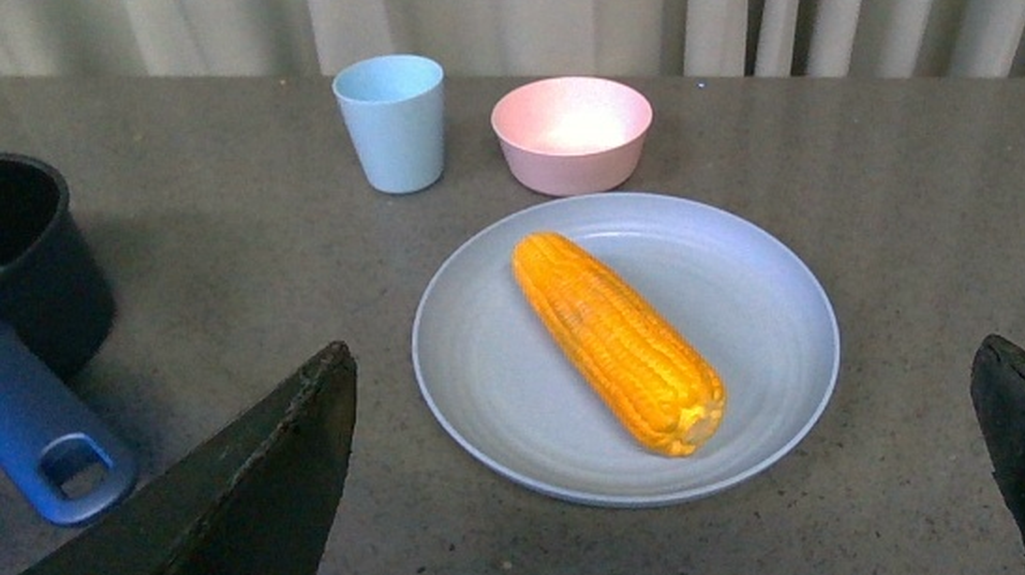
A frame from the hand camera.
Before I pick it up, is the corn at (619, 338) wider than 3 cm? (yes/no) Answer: yes
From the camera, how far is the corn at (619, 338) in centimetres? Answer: 36.5
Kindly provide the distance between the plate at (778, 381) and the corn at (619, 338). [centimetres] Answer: 9.5
